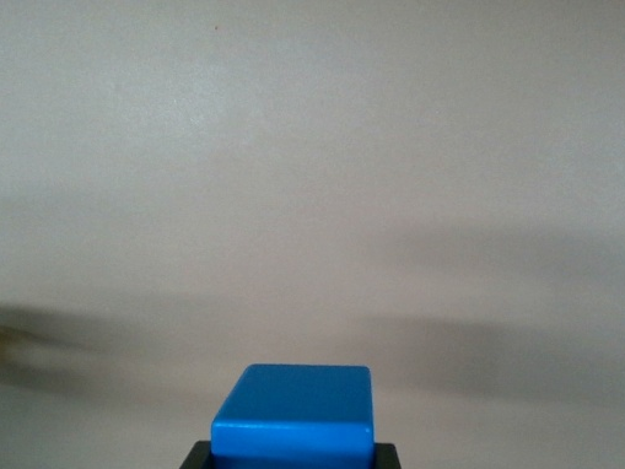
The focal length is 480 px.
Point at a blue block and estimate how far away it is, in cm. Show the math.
Location: (292, 429)
Endpoints: (215, 464), (371, 464)
Size in pixels = 371 − 215 = 156 px
True size ≈ 4.8 cm
Depth = focal length × true size ÷ size in pixels = 480 × 4.8 ÷ 156 = 14.8 cm
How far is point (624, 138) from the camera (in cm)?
31.0
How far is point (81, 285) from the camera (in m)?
0.378
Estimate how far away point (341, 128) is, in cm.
32.7
